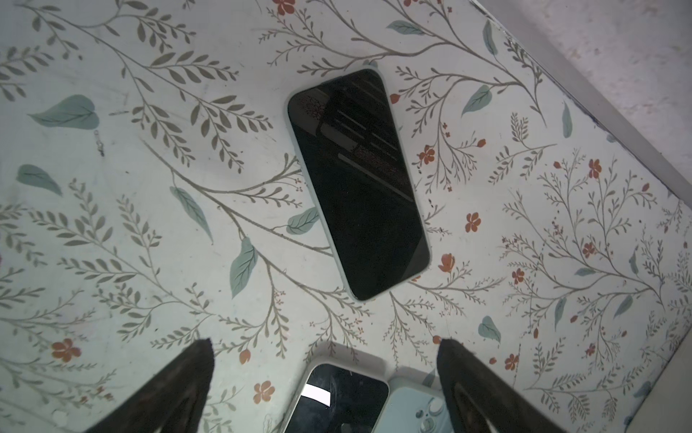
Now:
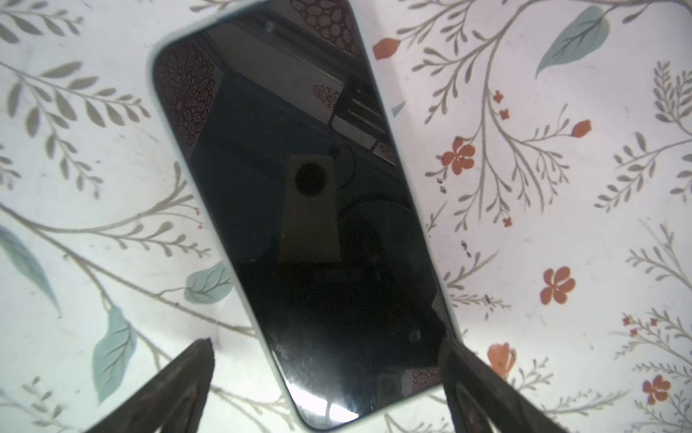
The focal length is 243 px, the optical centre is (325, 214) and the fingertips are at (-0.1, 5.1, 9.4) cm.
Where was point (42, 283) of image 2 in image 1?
[203, 223]
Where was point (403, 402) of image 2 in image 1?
[401, 284]
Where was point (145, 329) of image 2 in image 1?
[262, 250]
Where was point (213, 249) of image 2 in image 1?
[305, 202]
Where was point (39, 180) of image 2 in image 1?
[206, 161]
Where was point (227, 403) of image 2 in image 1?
[307, 293]
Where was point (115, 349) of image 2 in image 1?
[244, 263]
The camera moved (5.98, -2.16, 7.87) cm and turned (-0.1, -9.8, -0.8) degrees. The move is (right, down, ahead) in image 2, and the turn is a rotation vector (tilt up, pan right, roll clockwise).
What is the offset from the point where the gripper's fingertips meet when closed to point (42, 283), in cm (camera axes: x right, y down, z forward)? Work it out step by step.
Match in image 1: (203, 223)
Lens distortion: small
With the camera's turn undone = (203, 223) rotated by (0.1, 9.8, 0.8) degrees = (251, 221)
Parallax in x = 251 − 42 = 209 px
Pixels from centre = 251 − 325 = -74 px
Depth = (focal length × move right − pixels from centre × move ahead) / parallax = (243 × 5.98 − (-74) × 7.87) / 209 = (1453.14 − (-582.38)) / 209 = 2035.52 / 209 = 9.7 cm
Right of the camera ≈ -11.4 cm
Down from the camera ≈ 2.6 cm
Offset = (right, down, depth) − fingertips = (-11.4, 2.6, 9.7) − (-0.1, 5.1, 9.4) = (-11.3, -2.5, 0.3) cm
Between the fingers? no
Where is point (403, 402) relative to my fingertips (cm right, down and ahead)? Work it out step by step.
Match in image 1: (401, 284)
Lens distortion: small
With the camera's turn undone = (401, 284) rotated by (0.1, 9.8, 0.8) degrees = (449, 290)
Parallax in y = 290 − 402 = -112 px
Pixels from centre = 290 − 214 = 76 px
Depth = (focal length × move down − pixels from centre × move ahead) / parallax = (243 × (-2.16) − 76 × 7.87) / (-112) = (-524.88 − 598.12) / (-112) = -1123 / (-112) = 10.0 cm
Right of the camera ≈ 3.2 cm
Down from the camera ≈ 7.3 cm
Offset = (right, down, depth) − fingertips = (3.2, 7.3, 10.0) − (-0.1, 5.1, 9.4) = (3.3, 2.2, 0.6) cm
Between the fingers? no
